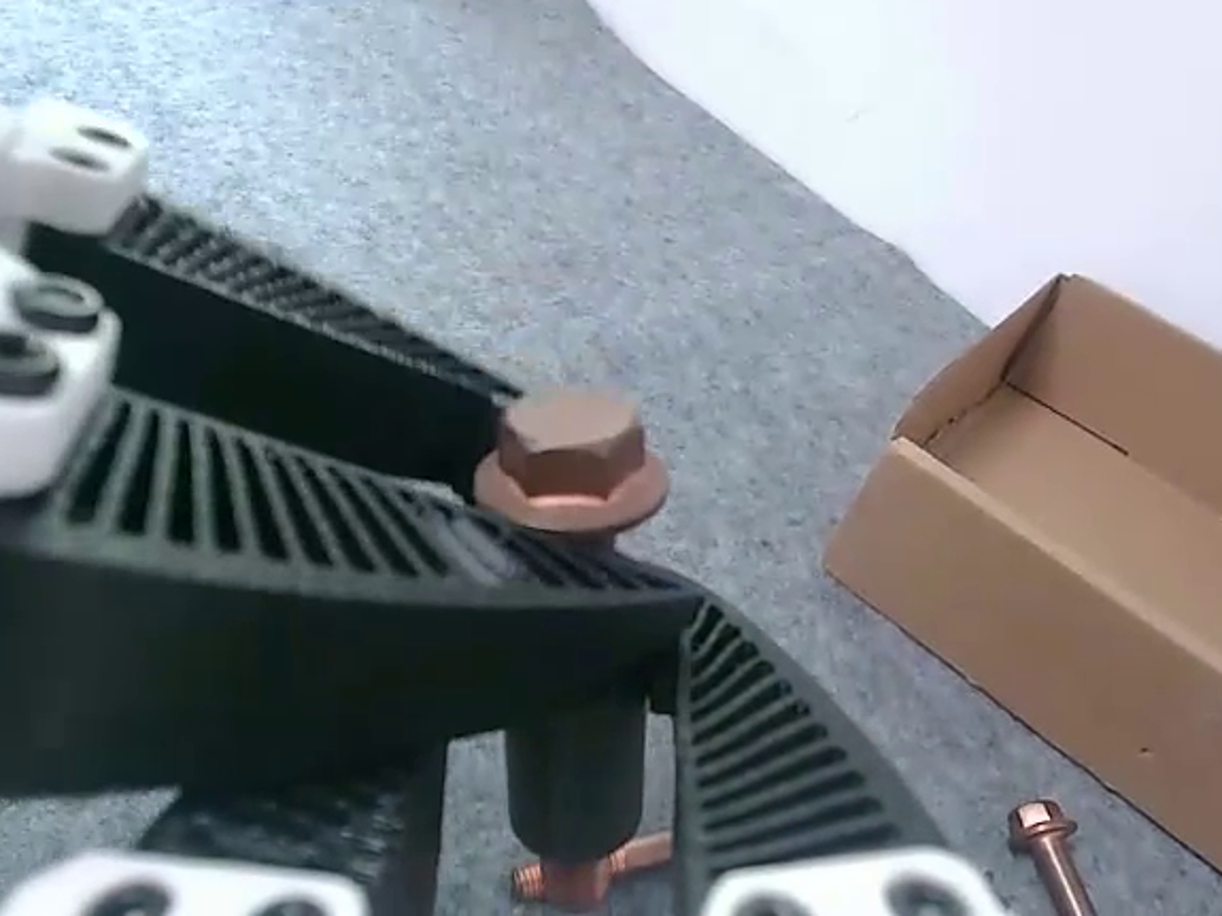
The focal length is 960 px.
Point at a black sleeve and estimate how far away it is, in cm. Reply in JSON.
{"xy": [572, 759], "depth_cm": 12.7}
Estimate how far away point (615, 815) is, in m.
0.14
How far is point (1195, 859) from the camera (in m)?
0.31
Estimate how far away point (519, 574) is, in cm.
10.4
